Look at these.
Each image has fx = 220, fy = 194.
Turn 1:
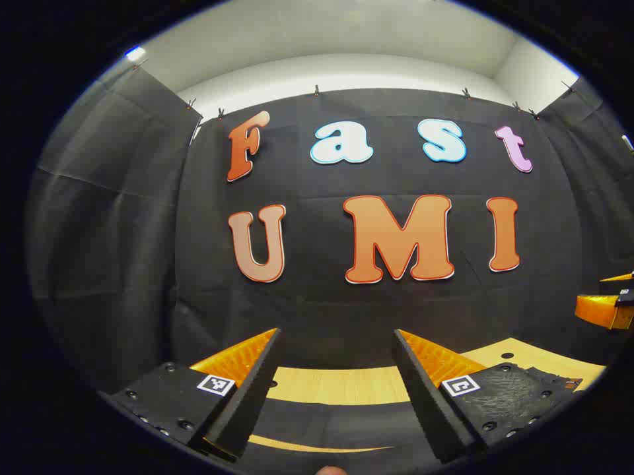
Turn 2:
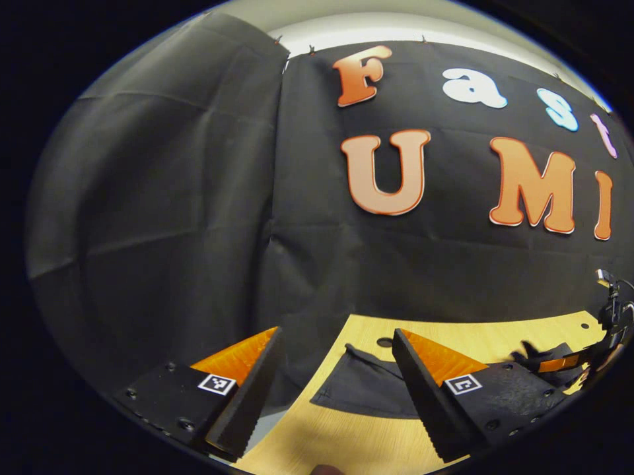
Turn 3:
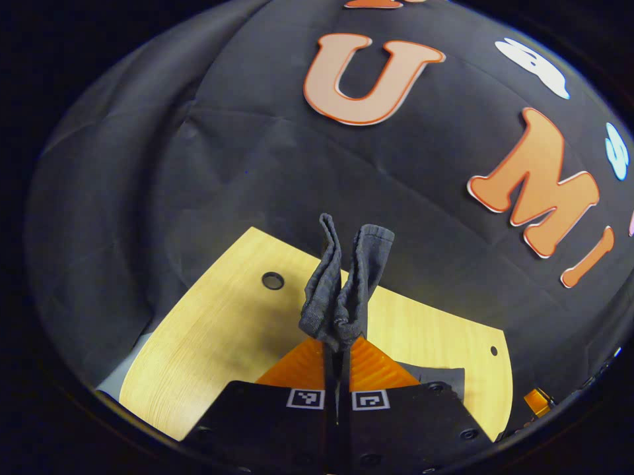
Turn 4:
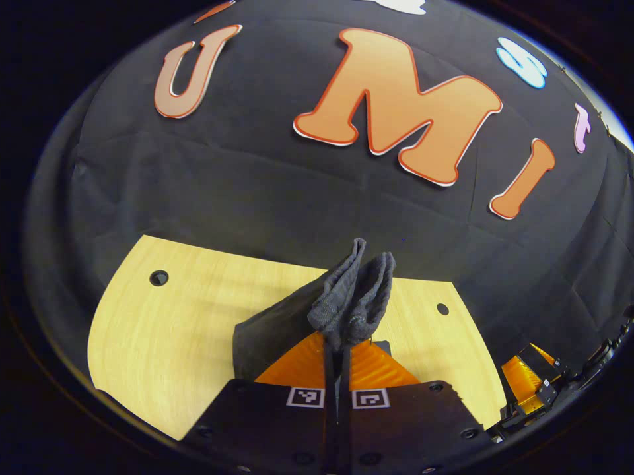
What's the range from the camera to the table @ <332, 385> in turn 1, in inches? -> 21.3 inches
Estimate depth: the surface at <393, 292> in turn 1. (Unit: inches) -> 26.0 inches
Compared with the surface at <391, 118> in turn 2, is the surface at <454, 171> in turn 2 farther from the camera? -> no
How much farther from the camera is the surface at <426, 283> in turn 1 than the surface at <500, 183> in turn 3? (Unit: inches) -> 12.0 inches
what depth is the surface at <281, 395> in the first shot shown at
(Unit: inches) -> 18.9 inches
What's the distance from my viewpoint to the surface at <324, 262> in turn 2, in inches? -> 30.2 inches
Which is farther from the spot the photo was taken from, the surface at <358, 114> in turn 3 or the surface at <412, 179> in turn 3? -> the surface at <412, 179> in turn 3
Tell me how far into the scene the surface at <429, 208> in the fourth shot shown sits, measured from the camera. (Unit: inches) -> 18.2 inches
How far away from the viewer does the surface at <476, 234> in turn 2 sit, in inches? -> 20.4 inches
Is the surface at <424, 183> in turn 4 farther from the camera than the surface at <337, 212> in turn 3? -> no
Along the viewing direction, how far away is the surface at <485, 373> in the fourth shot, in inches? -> 15.1 inches
